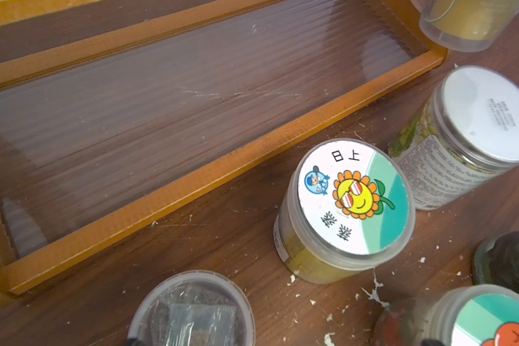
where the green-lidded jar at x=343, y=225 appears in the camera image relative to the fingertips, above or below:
above
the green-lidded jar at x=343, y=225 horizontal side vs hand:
right
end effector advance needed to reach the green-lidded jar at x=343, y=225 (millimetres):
83
